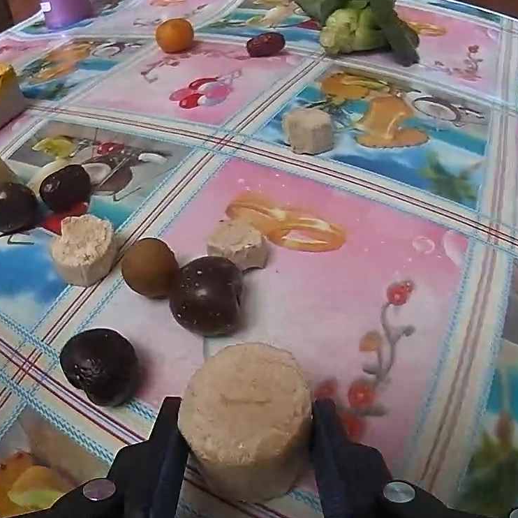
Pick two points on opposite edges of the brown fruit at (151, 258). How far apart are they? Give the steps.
Actual size ≈ 2.1 cm
Edge pixels: (139, 293), (159, 239)
Size in the image = √((159 - 139)² + (293 - 239)²) = 58 px
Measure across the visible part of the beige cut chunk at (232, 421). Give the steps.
Actual size ≈ 3.1 cm
Edge pixels: (178, 420), (310, 423)
Size in the image = √((310 - 178)² + (423 - 420)²) = 132 px
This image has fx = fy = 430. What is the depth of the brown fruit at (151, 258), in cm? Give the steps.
Distance = focal length · actual size / size in the image = 430 · 2.1 / 58 = 15.6 cm
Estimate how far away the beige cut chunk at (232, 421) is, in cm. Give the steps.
Distance = focal length · actual size / size in the image = 430 · 3.1 / 132 = 10.1 cm
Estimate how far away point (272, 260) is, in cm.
17.0
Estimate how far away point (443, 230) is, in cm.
17.4
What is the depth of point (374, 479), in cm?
8.2
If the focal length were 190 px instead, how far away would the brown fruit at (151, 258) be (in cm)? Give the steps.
Distance = focal length · actual size / size in the image = 190 · 2.1 / 58 = 6.9 cm
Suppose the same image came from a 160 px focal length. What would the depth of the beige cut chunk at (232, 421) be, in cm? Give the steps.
Distance = focal length · actual size / size in the image = 160 · 3.1 / 132 = 3.8 cm
